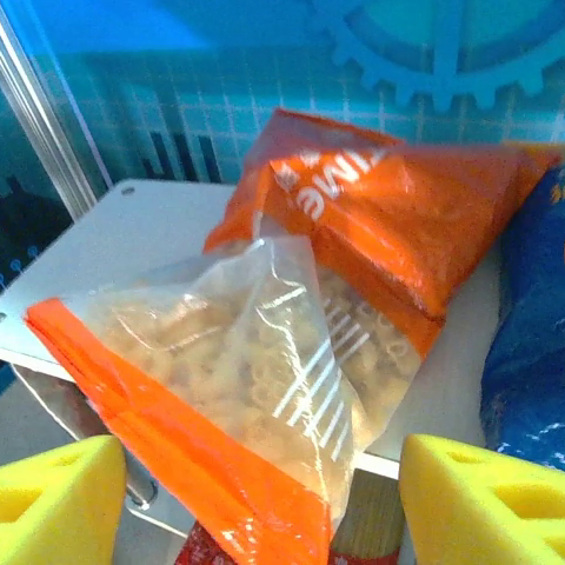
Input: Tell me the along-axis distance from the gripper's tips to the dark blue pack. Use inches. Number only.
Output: 2.2
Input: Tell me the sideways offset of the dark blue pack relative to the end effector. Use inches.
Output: right: 4.0
